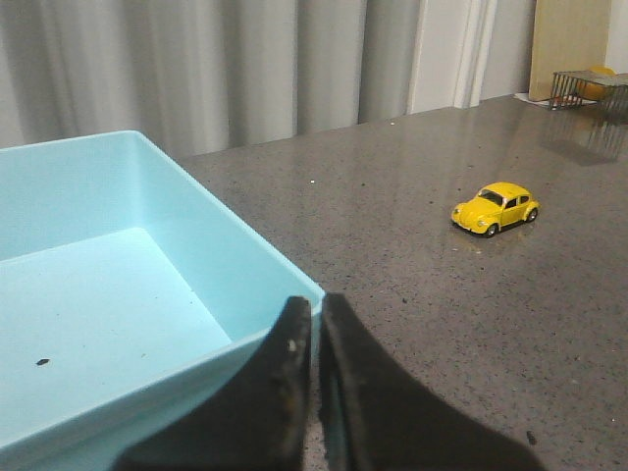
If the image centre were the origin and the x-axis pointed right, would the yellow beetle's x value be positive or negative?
positive

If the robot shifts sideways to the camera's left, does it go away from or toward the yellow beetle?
away from

